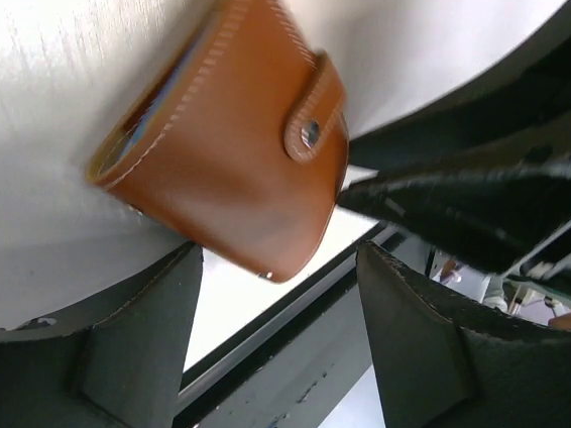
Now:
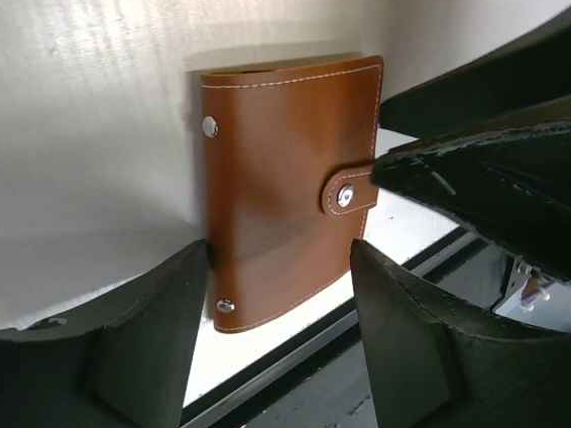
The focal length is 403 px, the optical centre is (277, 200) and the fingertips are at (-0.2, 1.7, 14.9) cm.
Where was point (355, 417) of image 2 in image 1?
[303, 405]
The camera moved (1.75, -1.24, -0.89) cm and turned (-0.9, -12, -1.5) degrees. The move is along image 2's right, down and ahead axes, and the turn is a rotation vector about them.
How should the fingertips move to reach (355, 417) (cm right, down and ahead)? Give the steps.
Match in image 1: (303, 405)
Lens distortion: small
Without the rotation = (303, 405) rotated by (0.9, 12, 1.5) degrees = (384, 406)
Parallax in x = 384 - 355 = 29 px
Pixels from centre = 384 - 277 = 107 px
Depth = (focal length * move right - pixels from centre * move ahead) / parallax = (403 * 1.75 - 107 * (-0.89)) / 29 = (705.25 - (-95.23)) / 29 = 800.48 / 29 = 27.6 cm
Right of the camera ~ 5.4 cm
Down from the camera ~ 15.0 cm
From the fingertips = (right, down, depth) - fingertips = (5.4, 15.0, 27.6) - (-0.2, 1.7, 14.9) = (5.6, 13.3, 12.7) cm
Would closing now pinch that exact spot? no
